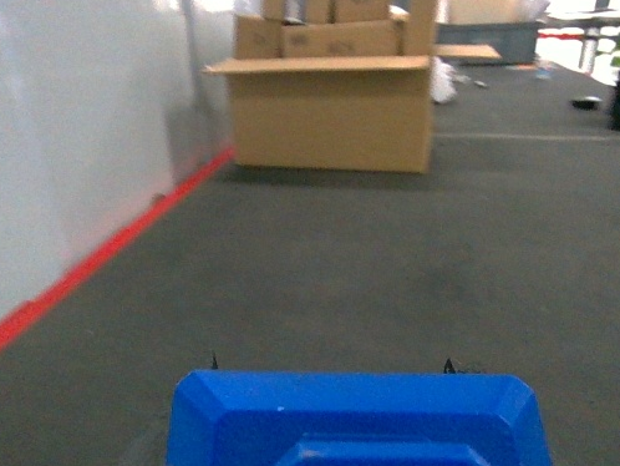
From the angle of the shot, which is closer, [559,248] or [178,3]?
[559,248]

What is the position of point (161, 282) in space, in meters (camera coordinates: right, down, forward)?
(-0.225, 0.075, 0.750)

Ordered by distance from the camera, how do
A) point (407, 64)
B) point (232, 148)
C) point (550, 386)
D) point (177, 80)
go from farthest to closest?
point (232, 148)
point (177, 80)
point (407, 64)
point (550, 386)

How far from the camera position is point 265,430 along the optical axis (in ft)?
0.20

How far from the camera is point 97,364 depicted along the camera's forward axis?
22.59 inches

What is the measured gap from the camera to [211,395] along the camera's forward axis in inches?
2.53

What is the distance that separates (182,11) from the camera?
3.783ft

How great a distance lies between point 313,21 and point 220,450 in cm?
120.6

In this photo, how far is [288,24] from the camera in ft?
3.88

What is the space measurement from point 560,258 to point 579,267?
33 mm

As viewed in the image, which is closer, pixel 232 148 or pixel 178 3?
pixel 178 3

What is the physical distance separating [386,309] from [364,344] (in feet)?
0.27

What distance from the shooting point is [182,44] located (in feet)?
3.82

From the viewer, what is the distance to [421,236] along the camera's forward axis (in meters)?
0.86

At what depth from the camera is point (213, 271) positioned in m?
0.78

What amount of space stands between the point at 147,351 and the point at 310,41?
0.82 metres

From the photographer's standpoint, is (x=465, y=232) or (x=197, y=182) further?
(x=197, y=182)

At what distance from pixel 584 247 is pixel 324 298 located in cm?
43.6

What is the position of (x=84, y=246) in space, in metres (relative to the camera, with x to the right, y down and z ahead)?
(-0.383, 0.022, 0.838)

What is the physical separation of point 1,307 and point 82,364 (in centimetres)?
18.8

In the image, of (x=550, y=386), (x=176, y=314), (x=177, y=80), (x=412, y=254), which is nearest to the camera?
(x=550, y=386)

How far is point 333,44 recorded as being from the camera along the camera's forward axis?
3.740 ft

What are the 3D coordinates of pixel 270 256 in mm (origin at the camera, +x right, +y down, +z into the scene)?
(-64, 38, 817)
